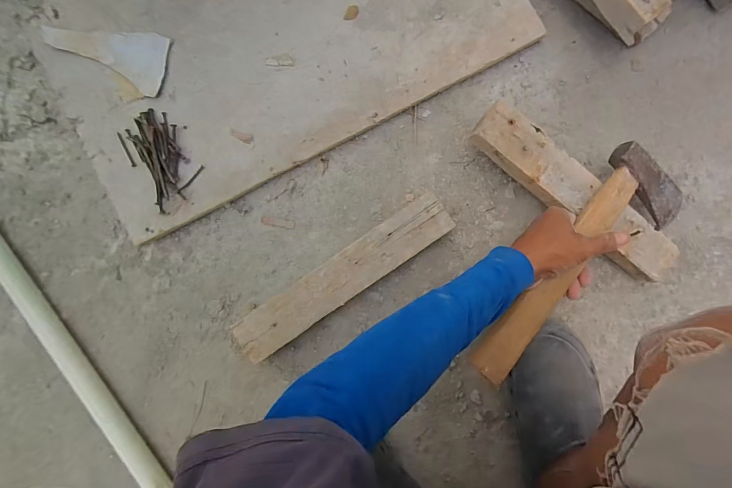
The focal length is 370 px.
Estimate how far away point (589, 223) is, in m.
0.409
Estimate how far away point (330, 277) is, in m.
0.454
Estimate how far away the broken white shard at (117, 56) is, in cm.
49.1
